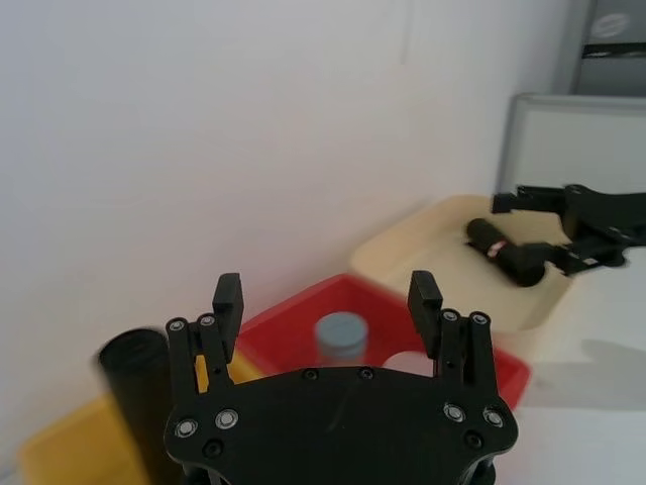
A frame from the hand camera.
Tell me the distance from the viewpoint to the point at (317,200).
51.8 centimeters
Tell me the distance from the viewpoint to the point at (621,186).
79.0 centimeters
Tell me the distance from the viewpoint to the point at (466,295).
59.6 centimeters
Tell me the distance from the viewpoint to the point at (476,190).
92.7 centimeters
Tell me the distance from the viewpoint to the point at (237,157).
39.9 centimeters
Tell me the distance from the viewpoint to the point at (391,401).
11.5 centimeters
